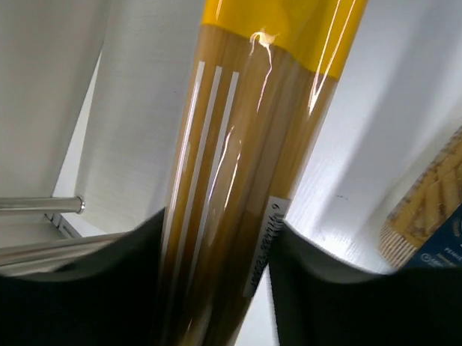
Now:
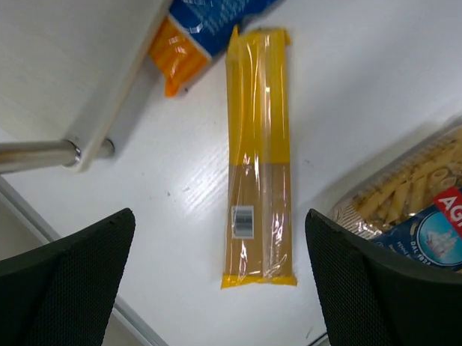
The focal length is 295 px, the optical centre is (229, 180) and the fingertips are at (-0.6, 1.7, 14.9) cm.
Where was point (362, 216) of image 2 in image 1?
[399, 231]
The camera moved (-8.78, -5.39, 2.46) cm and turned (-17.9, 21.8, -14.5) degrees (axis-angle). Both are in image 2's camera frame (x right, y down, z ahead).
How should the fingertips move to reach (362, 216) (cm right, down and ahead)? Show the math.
Same point in image 1: (399, 231)
Lens distortion: small
Without the rotation = (399, 231) rotated by (17.9, -21.8, 14.5) degrees = (266, 160)
Shift in x = 266 − 362 = -96 px
Pixels from centre = 266 − 229 = 37 px
Depth = (focal length × move right − pixels from centre × move ahead) ÷ shift = (295 × (-8.78) − 37 × 2.46) ÷ (-96) = (-2590.1 − 91.02) ÷ (-96) = -2681.12 ÷ (-96) = 27.9 cm
Right of the camera = (x − centre x) × depth ÷ focal length = (362 − 229) × 27.9 ÷ 295 = 12.6 cm
Down from the camera = (y − centre y) × depth ÷ focal length = (216 − 180) × 27.9 ÷ 295 = 3.4 cm
Offset = (right, down, depth) − fingertips = (12.6, 3.4, 27.9) − (-0.6, 1.7, 14.9) = (13.2, 1.7, 13.0) cm
Between the fingers? no
